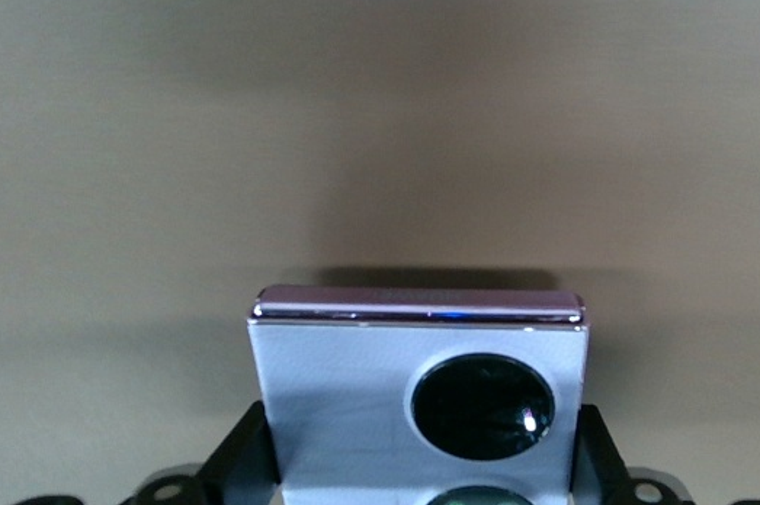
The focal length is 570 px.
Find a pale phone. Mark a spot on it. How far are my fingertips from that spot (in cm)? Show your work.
Where the fingertips would meet: at (425, 423), depth ≈ 16.4 cm
Pale phone: at (413, 401), depth ≈ 12.6 cm
Ahead = object depth − fingertip depth = 12.6 − 16.4 = -3.8 cm
Right of the fingertips ≈ 0.0 cm
Down from the fingertips ≈ -2.0 cm
Total distance = √(ahead² + right² + down²) = √((-3.8)² + 0.0² + (-2.0)²) = 4.3 cm
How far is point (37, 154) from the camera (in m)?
0.12
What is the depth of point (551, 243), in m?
0.13
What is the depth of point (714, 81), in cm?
11.5
